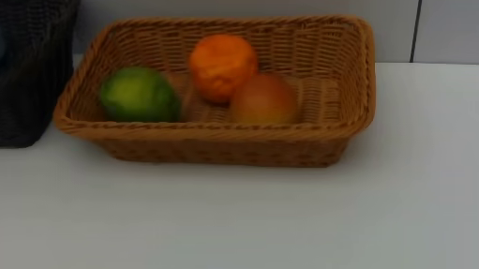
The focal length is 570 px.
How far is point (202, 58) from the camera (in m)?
0.604
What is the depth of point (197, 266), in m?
0.486
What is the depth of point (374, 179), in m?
0.551
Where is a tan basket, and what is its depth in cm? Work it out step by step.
Location: (229, 155)
Edges: (64, 91), (375, 91)
Size in pixels = 375 − 64 = 311 px
Real size ≈ 30.1 cm
Depth = focal length × real size / size in pixels = 570 × 30.1 / 311 = 55.2 cm
